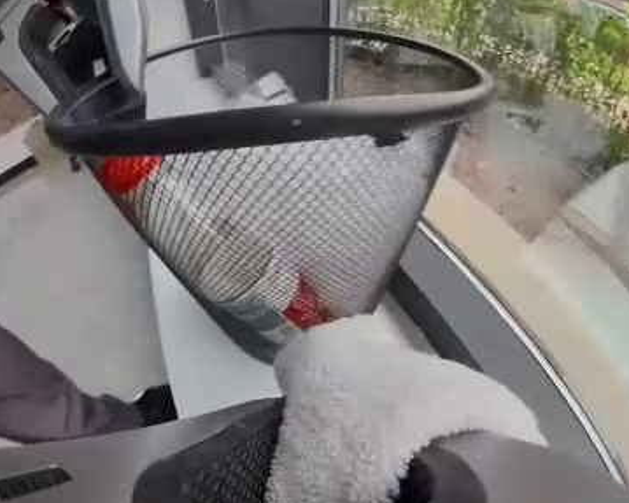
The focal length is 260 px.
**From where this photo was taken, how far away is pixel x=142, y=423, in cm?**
47.5cm

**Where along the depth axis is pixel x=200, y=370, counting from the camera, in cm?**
26.3cm

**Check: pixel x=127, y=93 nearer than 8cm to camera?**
no

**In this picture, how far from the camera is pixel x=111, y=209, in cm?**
104.7cm

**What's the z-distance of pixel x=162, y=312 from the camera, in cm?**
30.8cm

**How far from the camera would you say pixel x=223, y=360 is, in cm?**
27.4cm

